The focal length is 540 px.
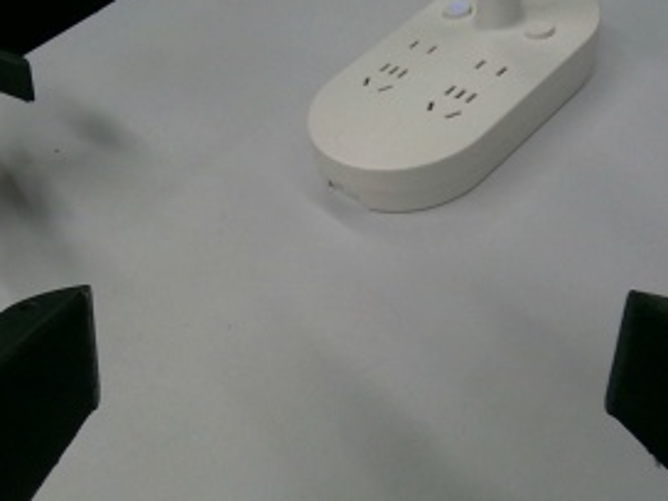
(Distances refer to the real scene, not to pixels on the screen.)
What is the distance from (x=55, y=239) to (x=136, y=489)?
178 millimetres

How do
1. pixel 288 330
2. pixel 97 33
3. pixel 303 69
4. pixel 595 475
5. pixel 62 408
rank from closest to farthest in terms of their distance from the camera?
pixel 62 408, pixel 595 475, pixel 288 330, pixel 303 69, pixel 97 33

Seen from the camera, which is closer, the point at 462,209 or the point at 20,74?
the point at 462,209

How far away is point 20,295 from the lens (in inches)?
11.59

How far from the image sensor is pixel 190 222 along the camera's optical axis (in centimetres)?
30.1

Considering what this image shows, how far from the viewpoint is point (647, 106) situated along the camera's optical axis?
10.95 inches

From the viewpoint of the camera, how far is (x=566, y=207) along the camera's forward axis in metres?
0.251

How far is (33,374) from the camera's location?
0.070 meters

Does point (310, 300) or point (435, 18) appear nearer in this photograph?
point (310, 300)

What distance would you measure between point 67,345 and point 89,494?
17.1cm

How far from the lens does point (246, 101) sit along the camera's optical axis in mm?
362

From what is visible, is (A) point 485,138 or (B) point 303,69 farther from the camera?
(B) point 303,69

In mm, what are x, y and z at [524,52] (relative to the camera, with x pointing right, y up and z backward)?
(95, 100, -278)

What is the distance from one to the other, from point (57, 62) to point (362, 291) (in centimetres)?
39.9

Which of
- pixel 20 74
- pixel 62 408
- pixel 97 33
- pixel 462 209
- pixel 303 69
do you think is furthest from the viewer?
pixel 97 33

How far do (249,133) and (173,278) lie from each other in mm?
113

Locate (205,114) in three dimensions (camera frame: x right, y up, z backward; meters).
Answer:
(-0.090, 0.094, -0.366)

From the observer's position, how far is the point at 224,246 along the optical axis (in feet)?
0.930

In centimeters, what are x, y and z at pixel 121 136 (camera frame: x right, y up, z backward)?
(-15.2, 8.2, -37.3)

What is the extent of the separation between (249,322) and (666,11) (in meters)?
0.297

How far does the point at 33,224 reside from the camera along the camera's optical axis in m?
0.334

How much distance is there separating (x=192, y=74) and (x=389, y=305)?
0.264 metres

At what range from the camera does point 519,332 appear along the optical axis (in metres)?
0.218
